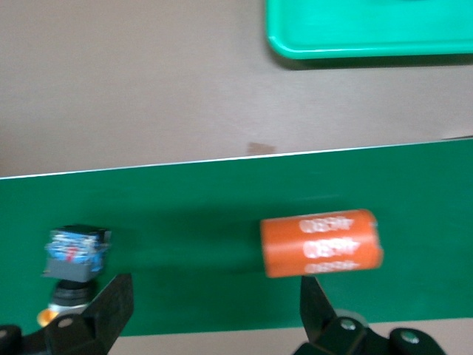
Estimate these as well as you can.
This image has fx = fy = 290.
Please tell me the depth of the belt near (x=185, y=214) as seen from the camera. Report lengths in inches.
Answer:
9.5 inches
Gripper needs to go left or right to reach the belt near (x=185, y=214)?
Answer:
left
Give the up/down error between the gripper's forward axis and the belt near (x=185, y=214), measured in the wrist camera view. Report lengths in inches.
Answer:
up: 0.8 inches
